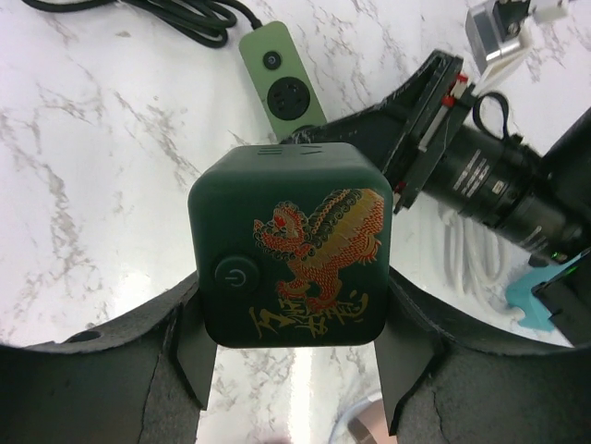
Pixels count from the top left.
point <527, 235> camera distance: 23.7 cm.
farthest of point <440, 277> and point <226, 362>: Point <440, 277>.
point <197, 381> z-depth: 10.5 cm.
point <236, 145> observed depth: 33.0 cm.
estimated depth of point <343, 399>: 33.5 cm.
